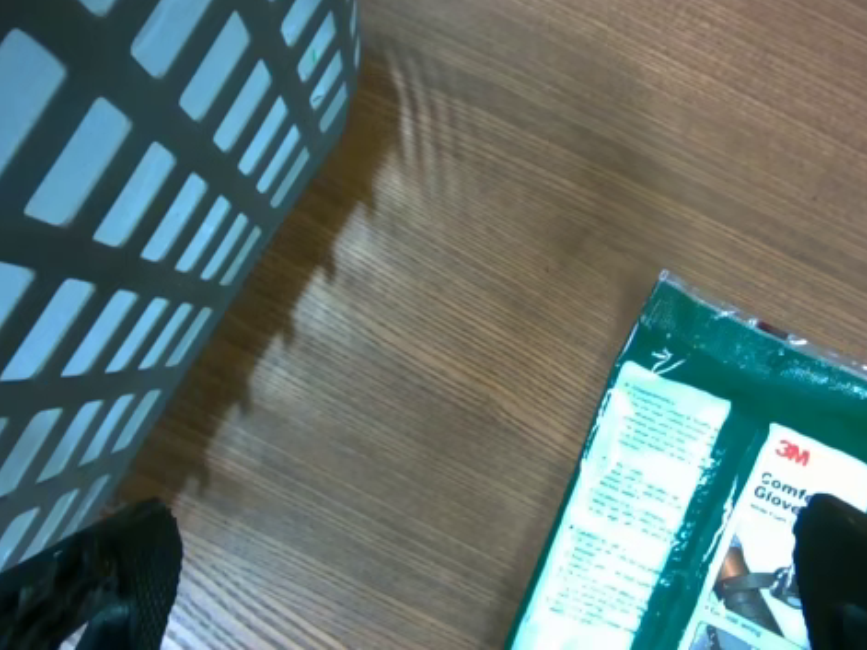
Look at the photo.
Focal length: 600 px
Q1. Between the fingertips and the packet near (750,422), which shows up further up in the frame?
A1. In the frame, the packet near (750,422) appears further up.

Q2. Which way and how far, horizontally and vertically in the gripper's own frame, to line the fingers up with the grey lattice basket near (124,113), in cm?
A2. The sideways and vertical offset from the gripper's axis to the grey lattice basket near (124,113) is 7.5 cm left and 5.7 cm up.

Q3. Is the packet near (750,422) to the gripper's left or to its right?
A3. Right, no doubt.

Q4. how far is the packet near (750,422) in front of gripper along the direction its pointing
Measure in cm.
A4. About 15.1 cm, forward only.

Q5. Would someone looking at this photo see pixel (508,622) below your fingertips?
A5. Yes.

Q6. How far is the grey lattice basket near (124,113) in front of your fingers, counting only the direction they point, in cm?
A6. Close to 5.7 cm.

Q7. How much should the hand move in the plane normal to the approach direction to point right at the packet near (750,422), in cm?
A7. To center the packet near (750,422) on the tool axis, the gripper moves 11.6 cm right and 8.8 cm down.

